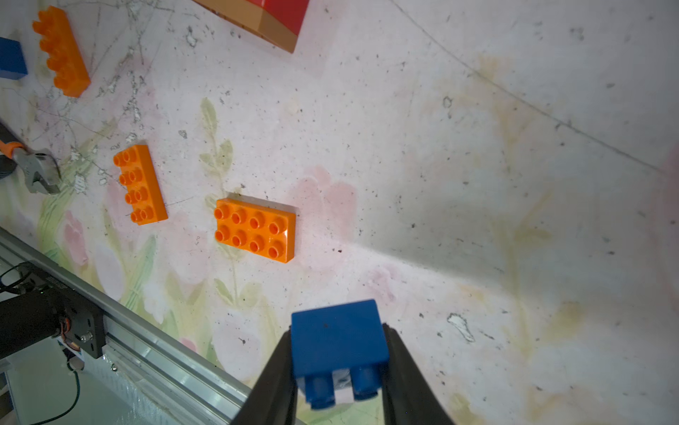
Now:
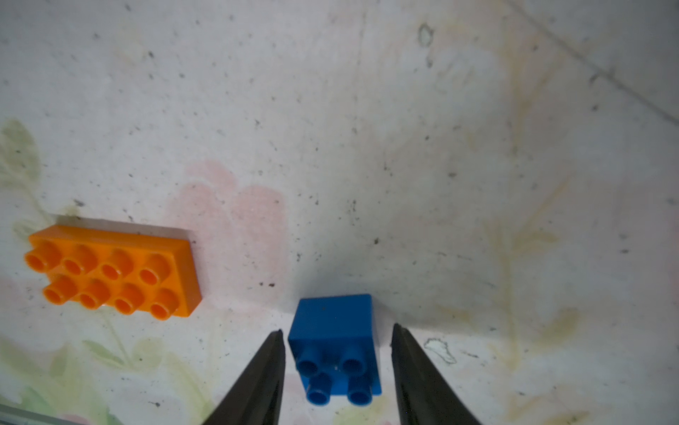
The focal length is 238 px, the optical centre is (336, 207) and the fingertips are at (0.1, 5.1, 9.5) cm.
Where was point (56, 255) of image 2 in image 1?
[228, 211]
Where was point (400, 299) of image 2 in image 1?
[429, 274]
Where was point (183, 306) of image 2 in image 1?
[285, 254]
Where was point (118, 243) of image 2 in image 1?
[259, 209]
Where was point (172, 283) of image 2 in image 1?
[283, 237]
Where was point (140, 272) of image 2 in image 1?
[269, 225]
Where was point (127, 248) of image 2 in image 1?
[263, 212]
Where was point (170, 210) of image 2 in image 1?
[289, 193]
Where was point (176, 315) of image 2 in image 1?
[280, 260]
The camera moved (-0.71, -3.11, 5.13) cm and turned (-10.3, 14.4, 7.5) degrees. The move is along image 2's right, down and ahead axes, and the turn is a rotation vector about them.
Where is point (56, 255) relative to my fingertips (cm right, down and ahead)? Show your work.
In image 1: (228, 211)
Lens distortion: small
Without the rotation = (228, 211) rotated by (10.3, -14.4, -7.5) degrees = (142, 186)
Disparity in x = 142 − 56 = 86 px
Pixels from centre = 142 − 336 = -194 px
Depth = (focal length × move right − pixels from centre × move ahead) ÷ disparity = (238 × (-0.71) − (-194) × 5.13) ÷ 86 = (-168.98 − (-995.22)) ÷ 86 = 826.24 ÷ 86 = 9.6 cm
Right of the camera = (x − centre x) × depth ÷ focal length = (56 − 336) × 9.6 ÷ 238 = -11.3 cm
Down from the camera = (y − centre y) × depth ÷ focal length = (255 − 207) × 9.6 ÷ 238 = 1.9 cm
Offset = (right, down, depth) − fingertips = (-11.3, 1.9, 9.6) − (0.1, 5.1, 9.5) = (-11.4, -3.2, 0.1) cm
Between the fingers? no
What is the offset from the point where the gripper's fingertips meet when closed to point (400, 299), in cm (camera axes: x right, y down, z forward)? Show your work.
In image 1: (429, 274)
Lens distortion: small
Without the rotation = (429, 274) rotated by (10.3, -14.4, -7.5) degrees = (368, 219)
Disparity in y = 219 − 299 = -80 px
Pixels from centre = 219 − 207 = 12 px
Depth = (focal length × move down − pixels from centre × move ahead) ÷ disparity = (238 × (-3.11) − 12 × 5.13) ÷ (-80) = (-740.18 − 61.56) ÷ (-80) = -801.74 ÷ (-80) = 10.0 cm
Right of the camera ≈ 2.7 cm
Down from the camera ≈ 3.6 cm
Offset = (right, down, depth) − fingertips = (2.7, 3.6, 10.0) − (0.1, 5.1, 9.5) = (2.6, -1.5, 0.5) cm
Between the fingers? maybe
